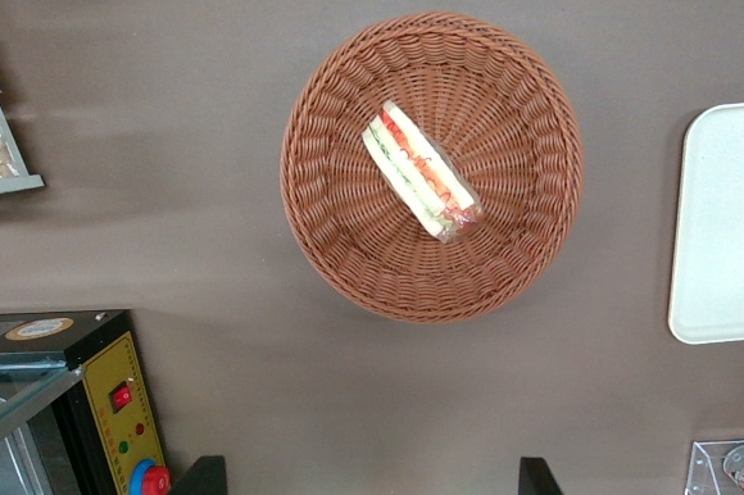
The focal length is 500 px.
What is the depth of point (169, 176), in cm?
53.8
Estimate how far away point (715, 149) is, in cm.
52.0
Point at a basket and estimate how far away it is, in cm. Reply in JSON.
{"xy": [513, 236], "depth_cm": 53.9}
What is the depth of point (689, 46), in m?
0.489
